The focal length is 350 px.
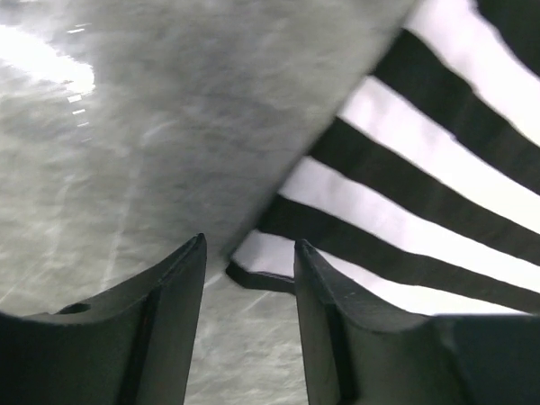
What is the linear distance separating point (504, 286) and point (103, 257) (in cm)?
25.4

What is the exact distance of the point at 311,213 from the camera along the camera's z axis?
164 millimetres

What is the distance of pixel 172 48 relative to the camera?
112 millimetres

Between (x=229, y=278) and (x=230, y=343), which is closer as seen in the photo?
(x=229, y=278)

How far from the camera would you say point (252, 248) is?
0.167 m

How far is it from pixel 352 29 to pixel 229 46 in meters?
0.044

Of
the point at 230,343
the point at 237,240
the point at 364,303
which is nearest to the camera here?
the point at 364,303

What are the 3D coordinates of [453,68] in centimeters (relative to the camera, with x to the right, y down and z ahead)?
(7.3, -5.4, 14.1)

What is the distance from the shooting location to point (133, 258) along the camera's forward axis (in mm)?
153

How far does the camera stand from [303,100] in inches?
5.23

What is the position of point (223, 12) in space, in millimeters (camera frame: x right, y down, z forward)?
(-15, -60, 110)

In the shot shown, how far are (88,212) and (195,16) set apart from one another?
3.25 inches

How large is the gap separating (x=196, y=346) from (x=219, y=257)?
66 mm

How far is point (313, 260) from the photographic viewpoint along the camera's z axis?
11.5cm

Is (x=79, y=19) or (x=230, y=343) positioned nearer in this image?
(x=79, y=19)

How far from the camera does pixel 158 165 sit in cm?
13.2

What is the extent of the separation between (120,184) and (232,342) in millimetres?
118

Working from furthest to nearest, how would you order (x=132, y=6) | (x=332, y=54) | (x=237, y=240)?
(x=237, y=240) → (x=332, y=54) → (x=132, y=6)

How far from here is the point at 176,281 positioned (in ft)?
0.320

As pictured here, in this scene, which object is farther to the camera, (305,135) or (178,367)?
(305,135)

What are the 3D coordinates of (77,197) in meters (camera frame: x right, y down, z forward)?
(-0.073, -0.002, 0.131)

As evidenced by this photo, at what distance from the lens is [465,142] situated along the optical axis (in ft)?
0.537

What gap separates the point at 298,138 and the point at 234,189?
0.033 m
